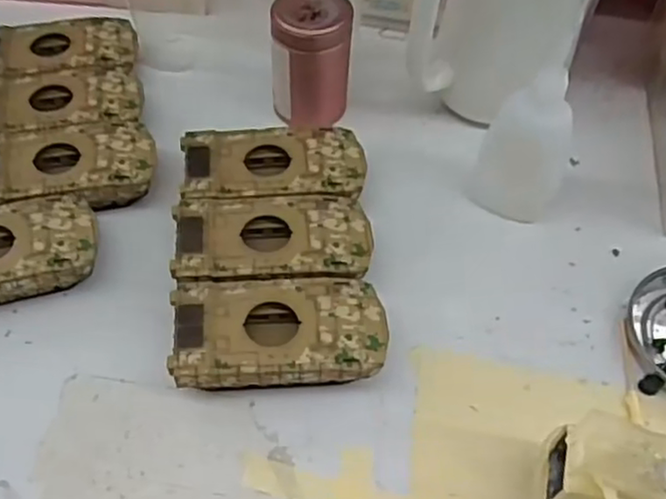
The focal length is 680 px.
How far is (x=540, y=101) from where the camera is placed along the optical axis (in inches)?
13.58

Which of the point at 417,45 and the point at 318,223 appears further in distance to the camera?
the point at 417,45

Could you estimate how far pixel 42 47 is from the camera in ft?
1.436

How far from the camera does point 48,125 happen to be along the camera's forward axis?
384 millimetres

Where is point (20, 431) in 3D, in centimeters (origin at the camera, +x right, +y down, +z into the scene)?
(-14.2, 8.2, 29.3)

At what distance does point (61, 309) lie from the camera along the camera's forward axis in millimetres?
333

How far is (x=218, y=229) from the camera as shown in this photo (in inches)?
13.39

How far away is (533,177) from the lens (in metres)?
0.366

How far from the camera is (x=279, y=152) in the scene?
0.381 meters

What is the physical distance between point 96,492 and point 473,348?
0.613ft

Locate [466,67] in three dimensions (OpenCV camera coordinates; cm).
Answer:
(7.3, -10.0, 40.8)

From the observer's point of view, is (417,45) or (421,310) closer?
(421,310)

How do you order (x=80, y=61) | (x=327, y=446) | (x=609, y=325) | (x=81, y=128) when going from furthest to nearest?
(x=80, y=61), (x=81, y=128), (x=609, y=325), (x=327, y=446)

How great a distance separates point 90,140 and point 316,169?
125mm

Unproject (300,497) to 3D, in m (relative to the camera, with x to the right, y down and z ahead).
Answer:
(-0.014, 0.105, 0.280)

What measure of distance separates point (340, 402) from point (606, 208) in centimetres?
19.1

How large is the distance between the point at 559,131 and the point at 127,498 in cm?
26.5

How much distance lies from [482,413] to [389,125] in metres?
0.192

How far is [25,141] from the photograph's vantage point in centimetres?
37.6

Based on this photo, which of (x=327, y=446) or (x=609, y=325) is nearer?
(x=327, y=446)

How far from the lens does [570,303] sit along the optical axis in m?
0.351

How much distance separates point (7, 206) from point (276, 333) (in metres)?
0.159

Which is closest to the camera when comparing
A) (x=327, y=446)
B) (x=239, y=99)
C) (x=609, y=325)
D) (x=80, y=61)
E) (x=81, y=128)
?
(x=327, y=446)
